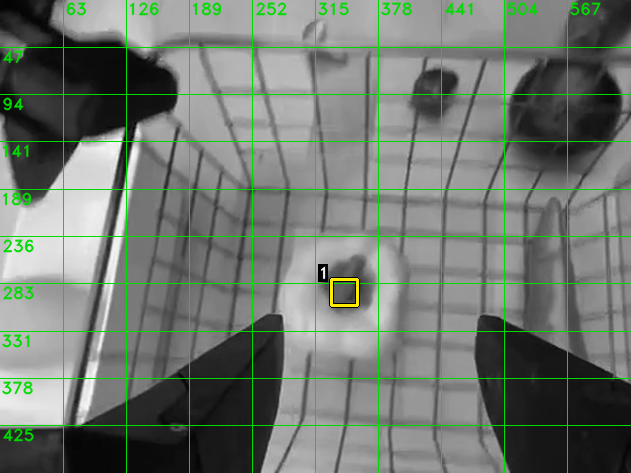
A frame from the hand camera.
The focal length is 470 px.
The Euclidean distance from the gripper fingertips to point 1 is 14 cm.
